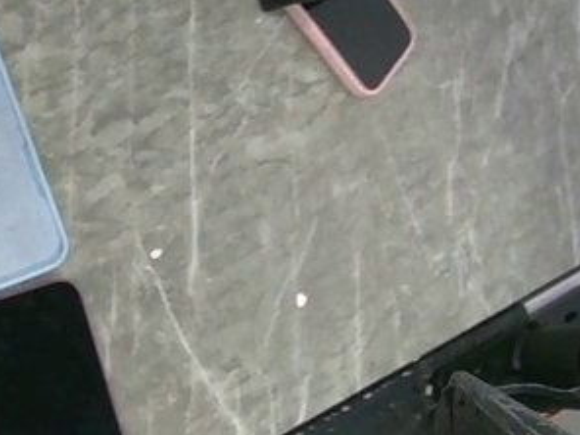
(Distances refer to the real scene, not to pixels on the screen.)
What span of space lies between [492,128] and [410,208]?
0.115 m

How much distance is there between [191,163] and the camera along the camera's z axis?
20.07 inches

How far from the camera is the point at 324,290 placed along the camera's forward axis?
55.7 cm

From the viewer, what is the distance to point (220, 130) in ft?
1.726

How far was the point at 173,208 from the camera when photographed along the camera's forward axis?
1.637 feet

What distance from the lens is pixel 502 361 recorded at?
2.082ft

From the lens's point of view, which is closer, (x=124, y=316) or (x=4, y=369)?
(x=4, y=369)

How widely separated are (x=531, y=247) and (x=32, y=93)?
412 mm

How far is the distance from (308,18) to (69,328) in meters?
0.263

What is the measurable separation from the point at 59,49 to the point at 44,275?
0.127 meters

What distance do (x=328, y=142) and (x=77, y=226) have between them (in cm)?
19.1

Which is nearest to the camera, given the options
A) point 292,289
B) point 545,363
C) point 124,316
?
point 124,316

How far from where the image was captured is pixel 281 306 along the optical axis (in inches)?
21.02

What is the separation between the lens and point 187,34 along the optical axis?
0.522m

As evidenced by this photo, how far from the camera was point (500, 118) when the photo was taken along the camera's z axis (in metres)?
0.685

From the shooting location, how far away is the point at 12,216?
0.436 m

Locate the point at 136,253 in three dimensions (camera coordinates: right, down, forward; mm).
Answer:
(-88, 21, 480)

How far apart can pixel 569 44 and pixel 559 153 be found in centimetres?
10.0

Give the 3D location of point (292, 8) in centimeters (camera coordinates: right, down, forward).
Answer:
(0.1, -13.5, 56.4)

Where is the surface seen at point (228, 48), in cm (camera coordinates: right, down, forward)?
(-4.0, -10.6, 53.9)

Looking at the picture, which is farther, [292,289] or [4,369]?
[292,289]

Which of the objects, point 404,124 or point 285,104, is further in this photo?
point 404,124

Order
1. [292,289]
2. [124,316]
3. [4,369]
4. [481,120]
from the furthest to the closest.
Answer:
1. [481,120]
2. [292,289]
3. [124,316]
4. [4,369]
